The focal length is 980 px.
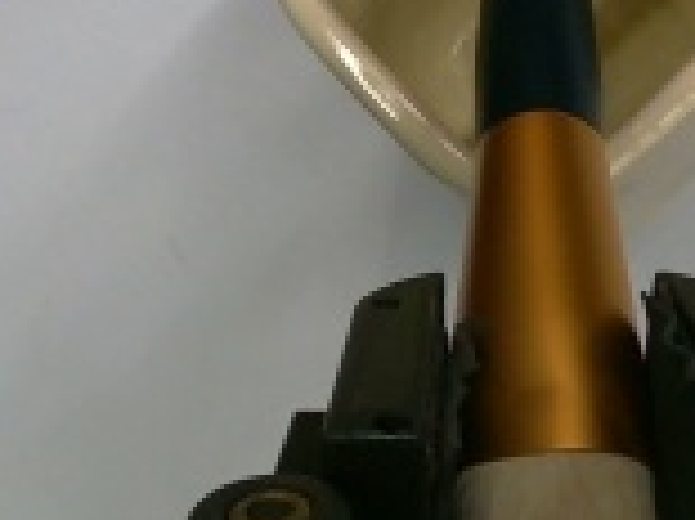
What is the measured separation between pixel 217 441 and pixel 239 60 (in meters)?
0.11

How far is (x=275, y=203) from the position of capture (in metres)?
0.28

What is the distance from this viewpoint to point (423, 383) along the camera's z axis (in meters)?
0.09

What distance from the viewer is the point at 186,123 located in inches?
11.56

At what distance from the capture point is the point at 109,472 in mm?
297

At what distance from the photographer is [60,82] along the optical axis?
0.31 meters

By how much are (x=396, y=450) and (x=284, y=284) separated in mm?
207

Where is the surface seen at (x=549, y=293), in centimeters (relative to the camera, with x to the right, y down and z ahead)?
(2.1, 0.3, 9.8)

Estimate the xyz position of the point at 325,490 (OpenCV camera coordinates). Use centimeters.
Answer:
(-0.2, 1.8, 7.5)

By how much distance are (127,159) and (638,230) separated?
150 mm

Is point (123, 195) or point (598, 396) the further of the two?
point (123, 195)

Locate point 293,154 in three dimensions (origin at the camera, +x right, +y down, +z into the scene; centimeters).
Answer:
(-1.4, -2.9, 28.3)

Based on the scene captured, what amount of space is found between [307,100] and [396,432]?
0.21m

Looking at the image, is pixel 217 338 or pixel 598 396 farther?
pixel 217 338

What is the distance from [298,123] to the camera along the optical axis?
11.13 inches

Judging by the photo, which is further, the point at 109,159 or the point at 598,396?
the point at 109,159

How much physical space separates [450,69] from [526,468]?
0.18 m

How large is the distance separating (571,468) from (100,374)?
233mm

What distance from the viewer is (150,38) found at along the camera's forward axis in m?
0.30

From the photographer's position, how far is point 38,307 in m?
0.31

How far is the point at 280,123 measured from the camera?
0.933 ft
